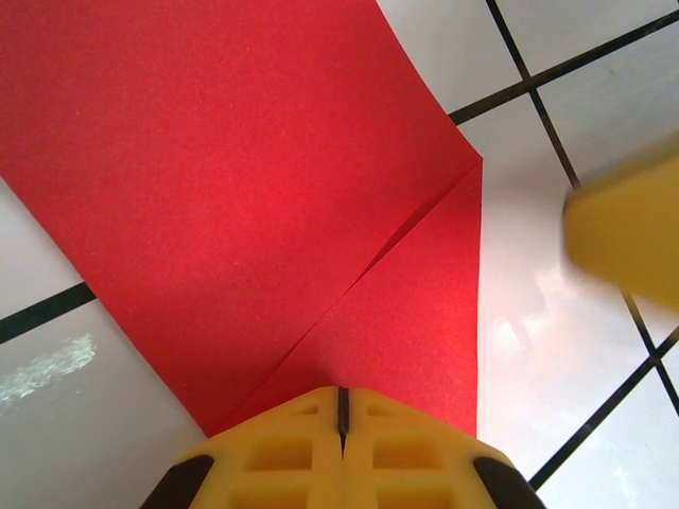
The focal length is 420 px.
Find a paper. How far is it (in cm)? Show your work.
Pixel: (266, 200)
Endpoints: (36, 217), (481, 217)
Size in the image = 481 - 36 = 445 px
Actual size ≈ 10.5 cm
Distance = focal length · actual size / size in the image = 420 · 10.5 / 445 = 9.9 cm
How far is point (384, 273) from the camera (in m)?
0.105
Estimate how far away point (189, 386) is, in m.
0.086
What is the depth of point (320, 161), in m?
0.101
